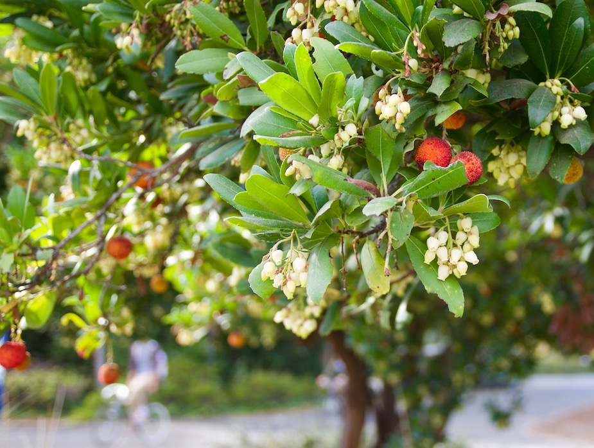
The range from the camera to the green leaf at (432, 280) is 21 inches.
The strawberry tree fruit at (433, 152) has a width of 1 inch.
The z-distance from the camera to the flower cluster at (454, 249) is 20 inches.
